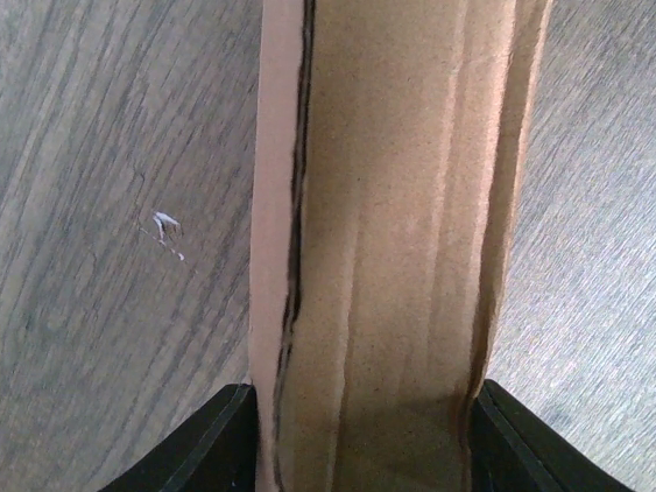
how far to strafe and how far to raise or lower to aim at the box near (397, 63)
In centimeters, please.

0.6 centimeters right, then 6.6 centimeters up

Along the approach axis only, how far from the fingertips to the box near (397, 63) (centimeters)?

0.9 centimeters

